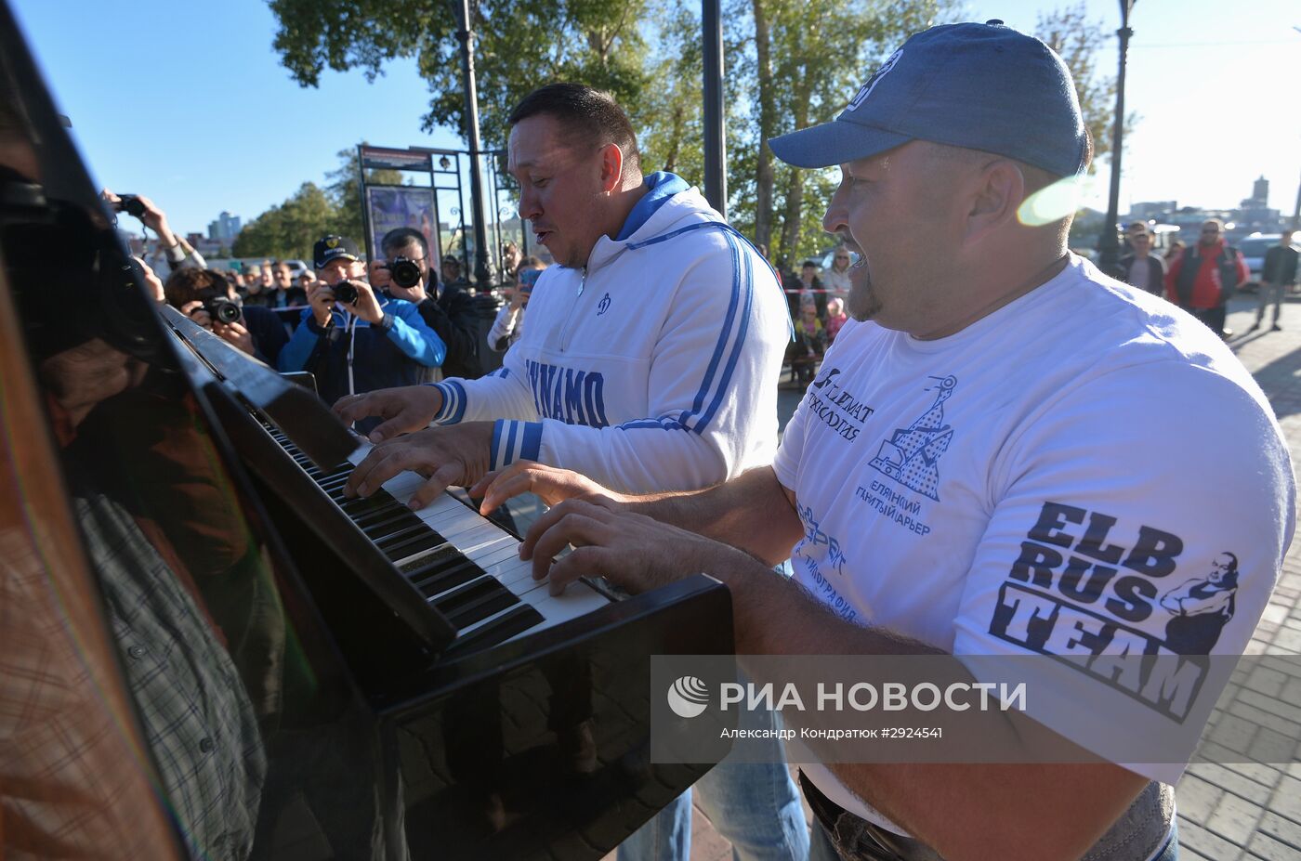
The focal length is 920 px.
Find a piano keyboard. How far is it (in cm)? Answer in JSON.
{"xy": [452, 558], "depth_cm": 108.0}
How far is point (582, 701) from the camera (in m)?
0.804
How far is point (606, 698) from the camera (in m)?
0.815
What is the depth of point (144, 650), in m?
0.636
